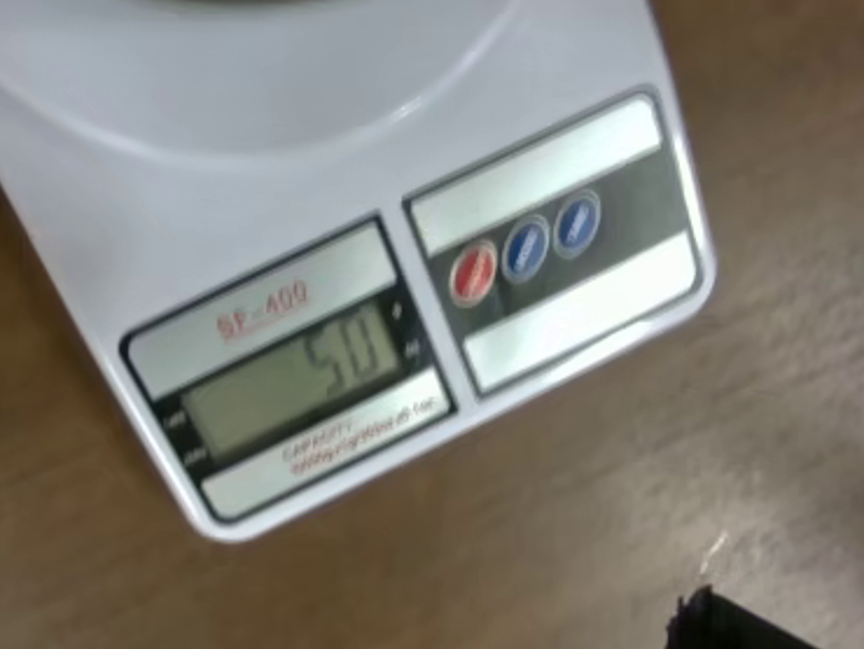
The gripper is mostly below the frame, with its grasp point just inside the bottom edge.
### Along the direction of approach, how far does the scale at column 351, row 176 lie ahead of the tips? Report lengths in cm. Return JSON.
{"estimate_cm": 10.5}

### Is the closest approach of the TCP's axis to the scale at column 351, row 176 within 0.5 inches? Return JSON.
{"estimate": false}

